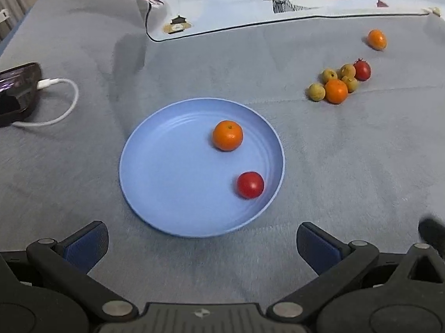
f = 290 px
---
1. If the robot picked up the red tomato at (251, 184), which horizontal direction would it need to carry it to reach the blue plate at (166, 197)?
left
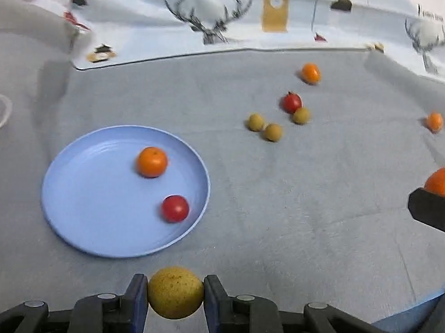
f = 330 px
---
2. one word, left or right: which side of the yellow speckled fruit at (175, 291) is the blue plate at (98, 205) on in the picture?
left
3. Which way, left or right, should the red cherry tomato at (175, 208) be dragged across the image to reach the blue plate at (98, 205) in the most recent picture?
left
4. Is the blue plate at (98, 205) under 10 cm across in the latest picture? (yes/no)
no
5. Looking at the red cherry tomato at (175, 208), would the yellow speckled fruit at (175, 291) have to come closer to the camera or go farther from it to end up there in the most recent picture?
farther
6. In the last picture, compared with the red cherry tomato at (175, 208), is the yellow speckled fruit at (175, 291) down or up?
down
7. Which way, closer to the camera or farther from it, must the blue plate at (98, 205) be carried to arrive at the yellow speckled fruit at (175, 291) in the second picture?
closer
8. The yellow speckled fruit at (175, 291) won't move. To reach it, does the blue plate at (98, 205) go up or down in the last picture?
down
